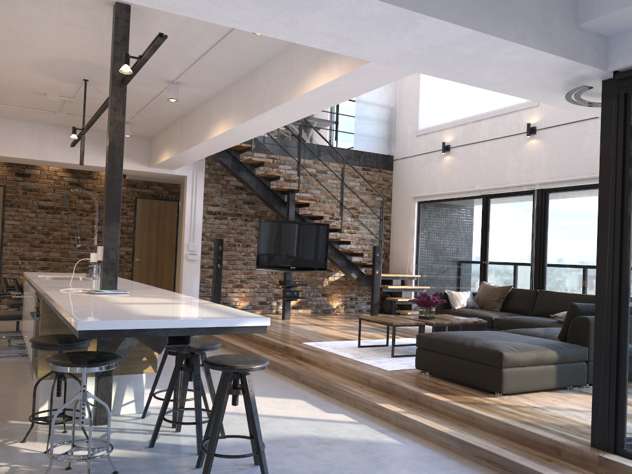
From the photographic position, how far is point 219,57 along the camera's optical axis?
4.95 metres

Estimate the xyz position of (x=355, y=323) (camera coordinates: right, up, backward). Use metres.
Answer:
(0.60, -1.32, -8.72)

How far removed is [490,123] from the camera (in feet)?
28.8

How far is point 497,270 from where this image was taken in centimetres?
862

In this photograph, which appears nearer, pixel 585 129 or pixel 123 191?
pixel 585 129

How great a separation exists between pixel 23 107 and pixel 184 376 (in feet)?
16.3

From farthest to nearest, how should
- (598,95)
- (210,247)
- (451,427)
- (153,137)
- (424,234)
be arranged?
(424,234) → (210,247) → (153,137) → (451,427) → (598,95)

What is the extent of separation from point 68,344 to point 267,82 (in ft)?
9.02

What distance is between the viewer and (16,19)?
429 centimetres

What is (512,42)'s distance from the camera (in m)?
2.76

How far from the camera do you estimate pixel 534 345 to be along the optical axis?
4534mm

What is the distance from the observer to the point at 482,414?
378 cm

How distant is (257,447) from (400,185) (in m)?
8.18

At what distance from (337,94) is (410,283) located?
636cm

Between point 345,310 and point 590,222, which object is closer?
point 590,222

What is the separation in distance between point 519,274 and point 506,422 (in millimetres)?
4998

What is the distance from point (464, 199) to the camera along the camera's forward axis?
9.25 meters

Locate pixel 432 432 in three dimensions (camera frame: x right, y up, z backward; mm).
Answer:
(768, -1291, -3774)

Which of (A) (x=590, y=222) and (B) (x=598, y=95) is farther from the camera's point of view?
(A) (x=590, y=222)

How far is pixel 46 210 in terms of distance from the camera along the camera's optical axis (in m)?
9.49

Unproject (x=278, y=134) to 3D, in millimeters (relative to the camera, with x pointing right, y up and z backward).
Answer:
(-561, 1533, -8596)

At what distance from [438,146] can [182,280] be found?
4793 millimetres

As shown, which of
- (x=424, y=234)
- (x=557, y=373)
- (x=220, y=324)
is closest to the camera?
(x=220, y=324)
